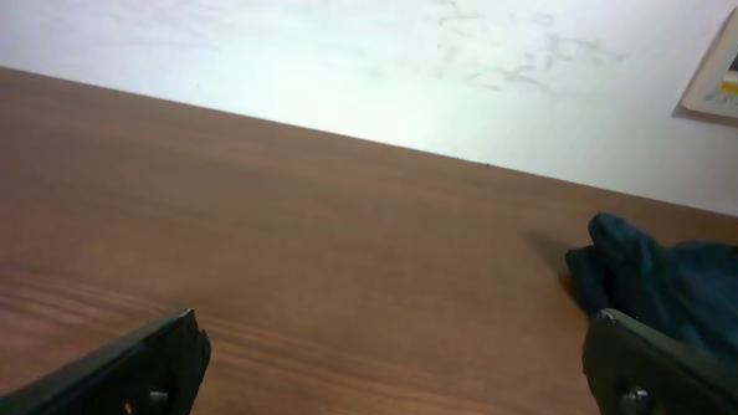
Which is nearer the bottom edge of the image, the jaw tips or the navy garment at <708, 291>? the jaw tips
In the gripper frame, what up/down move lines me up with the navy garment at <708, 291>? 97 mm down
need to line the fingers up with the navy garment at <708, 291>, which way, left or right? right
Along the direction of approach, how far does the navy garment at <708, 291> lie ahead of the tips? 176 mm
